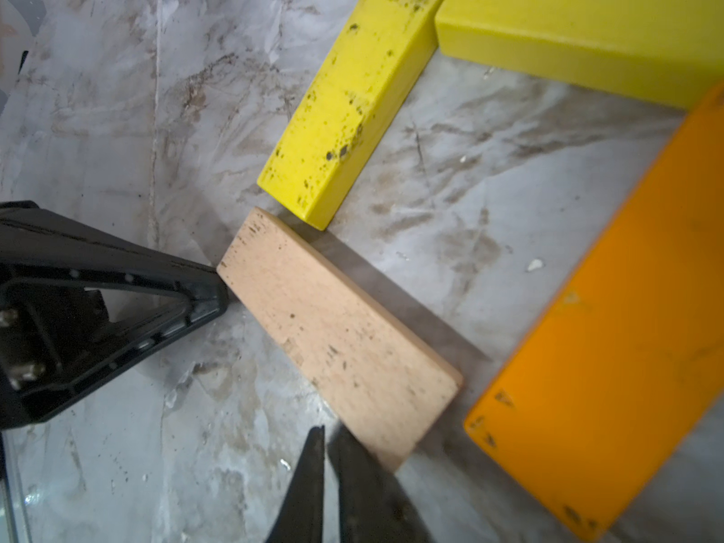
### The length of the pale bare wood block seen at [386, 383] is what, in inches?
3.4 inches

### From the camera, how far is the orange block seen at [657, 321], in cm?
5.9 centimeters

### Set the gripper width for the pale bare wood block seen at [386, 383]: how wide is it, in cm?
3.0 centimeters

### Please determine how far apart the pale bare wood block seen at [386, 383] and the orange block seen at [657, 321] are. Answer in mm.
57 millimeters

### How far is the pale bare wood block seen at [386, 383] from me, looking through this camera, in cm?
8.1 centimeters

